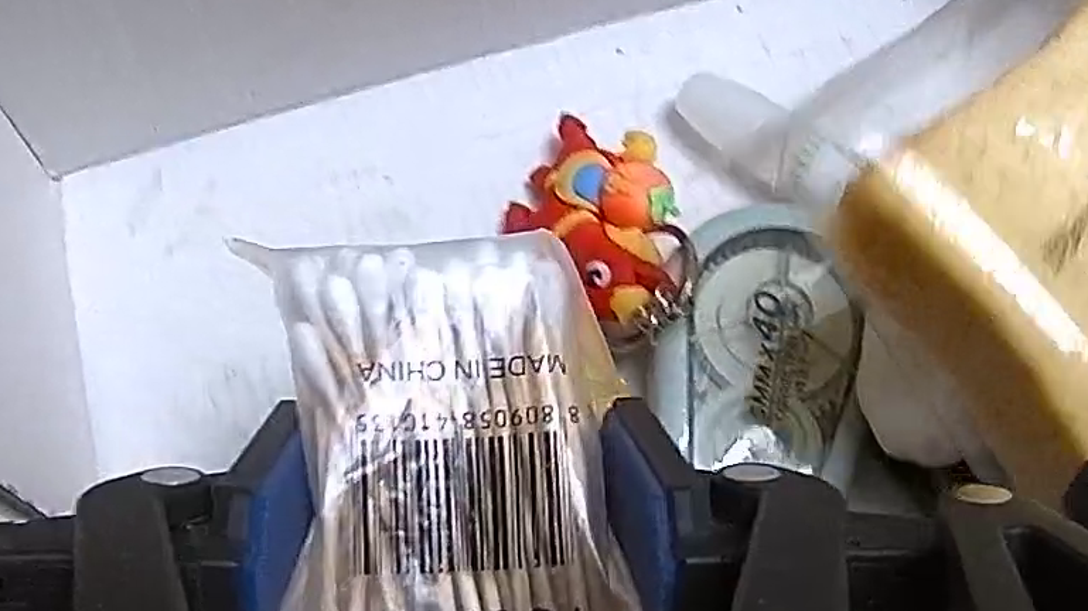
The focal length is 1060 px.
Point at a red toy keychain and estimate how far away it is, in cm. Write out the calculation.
Pixel: (610, 204)
Edge pixels: (556, 160), (681, 289)
Span in the image = √((681 - 556)² + (289 - 160)²) = 180 px
Real span ≈ 3.9 cm
Distance = focal length × real span / span in the image = 1060 × 3.9 / 180 = 23.0 cm
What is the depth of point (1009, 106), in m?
0.156
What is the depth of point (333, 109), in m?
0.261
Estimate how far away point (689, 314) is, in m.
0.208
